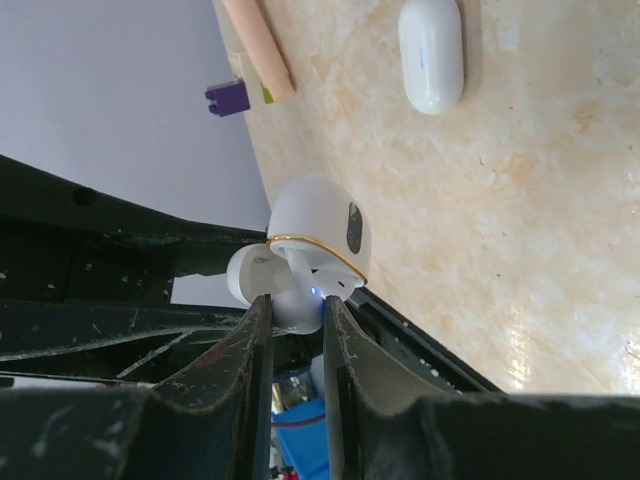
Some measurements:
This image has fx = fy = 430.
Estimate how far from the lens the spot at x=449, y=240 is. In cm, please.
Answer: Roughly 32.0 cm.
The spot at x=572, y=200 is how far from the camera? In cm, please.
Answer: Roughly 21.4 cm.
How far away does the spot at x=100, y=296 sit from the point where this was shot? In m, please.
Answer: Roughly 0.181 m.
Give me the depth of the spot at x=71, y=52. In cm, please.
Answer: Roughly 62.6 cm.
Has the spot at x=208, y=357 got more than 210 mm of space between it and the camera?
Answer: No.
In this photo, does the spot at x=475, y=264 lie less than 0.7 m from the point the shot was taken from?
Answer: Yes.
